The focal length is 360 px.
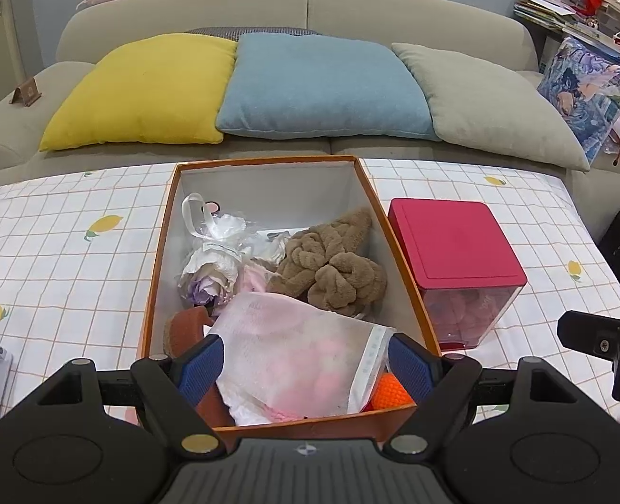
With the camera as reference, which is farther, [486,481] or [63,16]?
[63,16]

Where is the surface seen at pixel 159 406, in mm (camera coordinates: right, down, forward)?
(-34, 35, 70)

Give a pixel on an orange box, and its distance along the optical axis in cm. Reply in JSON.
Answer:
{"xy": [159, 262], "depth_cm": 28.1}

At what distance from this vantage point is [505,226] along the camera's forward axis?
51.0 cm

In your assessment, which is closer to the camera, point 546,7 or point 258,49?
point 258,49

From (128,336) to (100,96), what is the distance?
0.521 metres

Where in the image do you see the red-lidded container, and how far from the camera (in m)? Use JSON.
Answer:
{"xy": [452, 246], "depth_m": 0.303}

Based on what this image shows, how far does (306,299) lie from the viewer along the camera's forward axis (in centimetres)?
34.8

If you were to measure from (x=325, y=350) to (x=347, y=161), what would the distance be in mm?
228

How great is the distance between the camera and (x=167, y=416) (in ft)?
0.220

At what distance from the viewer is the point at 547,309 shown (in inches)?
15.62

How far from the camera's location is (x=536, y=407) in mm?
62

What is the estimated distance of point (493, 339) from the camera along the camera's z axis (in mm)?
364

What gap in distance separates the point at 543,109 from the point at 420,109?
1.142 ft

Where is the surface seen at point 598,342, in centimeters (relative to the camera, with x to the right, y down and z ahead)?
(12.9, 4.0, 11.5)

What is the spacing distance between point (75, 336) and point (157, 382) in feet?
1.134

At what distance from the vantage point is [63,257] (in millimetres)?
412

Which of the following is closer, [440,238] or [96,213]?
[440,238]

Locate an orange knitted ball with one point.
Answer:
[393, 389]

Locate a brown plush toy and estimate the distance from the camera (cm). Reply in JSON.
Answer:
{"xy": [333, 266], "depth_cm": 33.1}

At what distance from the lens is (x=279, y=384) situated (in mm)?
258
